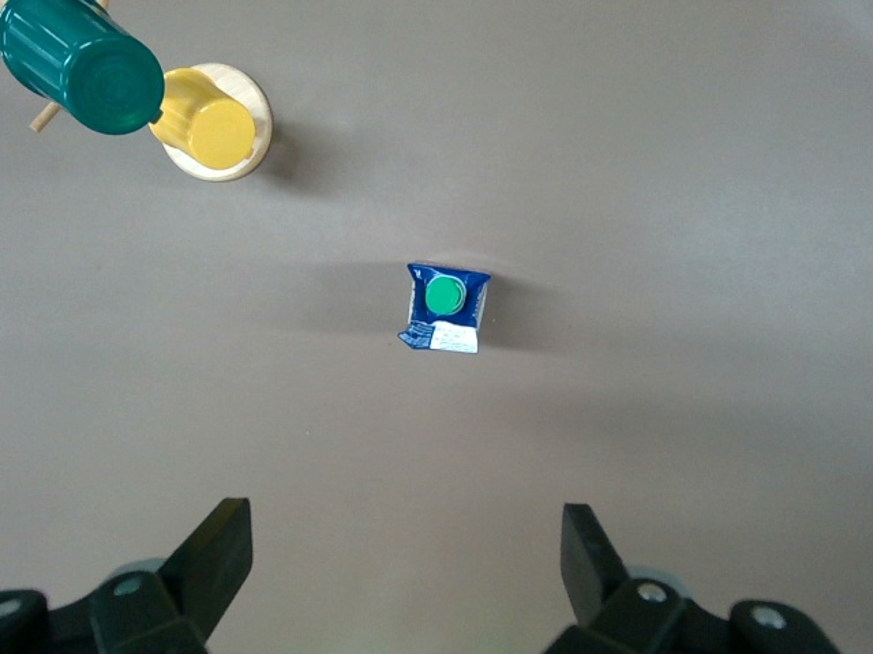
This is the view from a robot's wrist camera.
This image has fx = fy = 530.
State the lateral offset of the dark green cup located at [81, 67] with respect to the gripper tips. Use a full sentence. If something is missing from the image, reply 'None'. The off-center distance of the dark green cup located at [81, 67] from the gripper centerline is 21.5 centimetres left.
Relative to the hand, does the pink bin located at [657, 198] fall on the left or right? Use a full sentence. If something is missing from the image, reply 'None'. None
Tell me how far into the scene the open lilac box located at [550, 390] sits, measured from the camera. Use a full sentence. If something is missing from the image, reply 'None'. None
